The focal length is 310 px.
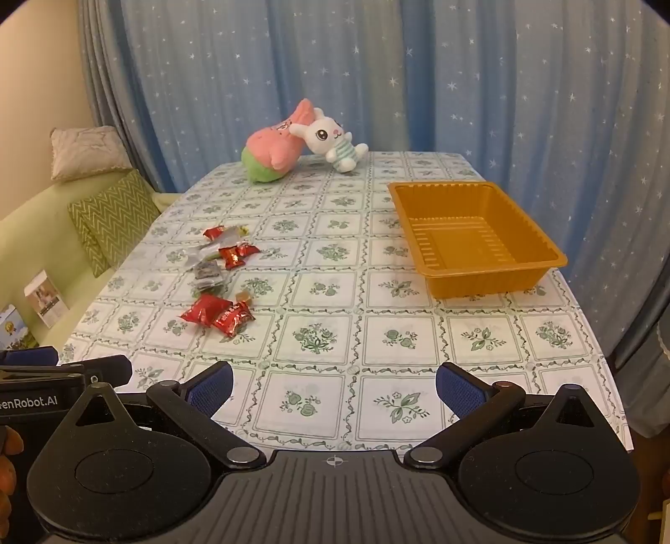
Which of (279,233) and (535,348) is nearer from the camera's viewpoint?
(535,348)

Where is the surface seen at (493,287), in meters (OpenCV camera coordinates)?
(0.204, -0.003, 0.363)

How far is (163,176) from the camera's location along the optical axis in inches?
53.76

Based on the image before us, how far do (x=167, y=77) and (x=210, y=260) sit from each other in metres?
1.143

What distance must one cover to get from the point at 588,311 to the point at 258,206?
4.443 ft

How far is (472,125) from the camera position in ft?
2.588

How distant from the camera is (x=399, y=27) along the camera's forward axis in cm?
61.8

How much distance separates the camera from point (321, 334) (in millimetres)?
363

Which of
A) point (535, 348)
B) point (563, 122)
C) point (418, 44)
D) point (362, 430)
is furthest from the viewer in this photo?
point (418, 44)

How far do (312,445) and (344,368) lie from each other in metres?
0.091

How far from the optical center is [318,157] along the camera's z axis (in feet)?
2.889

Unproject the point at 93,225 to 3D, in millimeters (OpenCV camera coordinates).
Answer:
(-1025, -275, 1030)

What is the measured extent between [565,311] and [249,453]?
1.419 feet

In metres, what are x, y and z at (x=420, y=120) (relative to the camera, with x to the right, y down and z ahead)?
(0.273, -0.530, 0.856)

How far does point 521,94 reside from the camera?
666 millimetres

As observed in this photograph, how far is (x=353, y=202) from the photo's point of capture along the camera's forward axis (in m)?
0.605

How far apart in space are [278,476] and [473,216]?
1.907 feet

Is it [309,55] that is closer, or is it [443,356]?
[443,356]

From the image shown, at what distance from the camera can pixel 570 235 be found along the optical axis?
32.55 inches

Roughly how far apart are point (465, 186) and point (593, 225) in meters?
0.785

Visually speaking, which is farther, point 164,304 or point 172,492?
point 164,304

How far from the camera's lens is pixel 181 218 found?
64.9 centimetres

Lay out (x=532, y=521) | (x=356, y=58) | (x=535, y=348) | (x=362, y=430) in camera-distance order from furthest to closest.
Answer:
(x=356, y=58) > (x=535, y=348) > (x=362, y=430) > (x=532, y=521)
